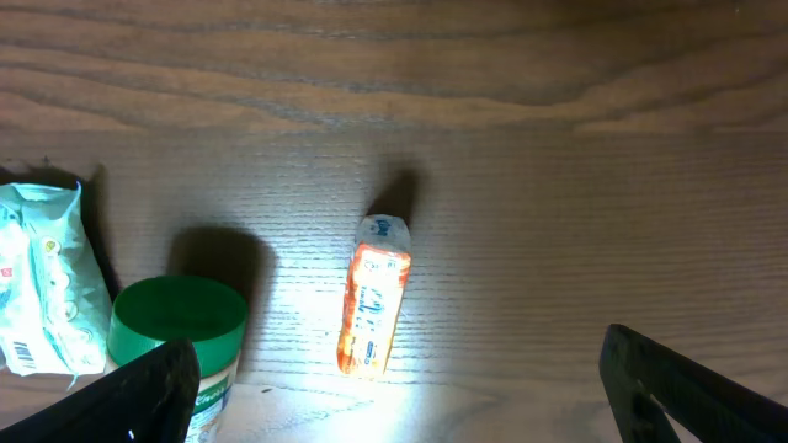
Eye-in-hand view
If you cut the picture in two and binned the half without the green packet @ 53,288, which half, left or right, did you bin?
=> right
If we want the orange packet @ 378,271 and the green-lidded jar less likely to touch, which way should the orange packet @ 378,271 be nudged sideways in the picture, left or right?
=> right
In the camera's view, should the gripper head right or left to get from the green packet @ 53,288 to the orange packet @ 378,271?
=> right
Shifting the gripper to the camera's right: is that moving closer to the green-lidded jar?
=> no
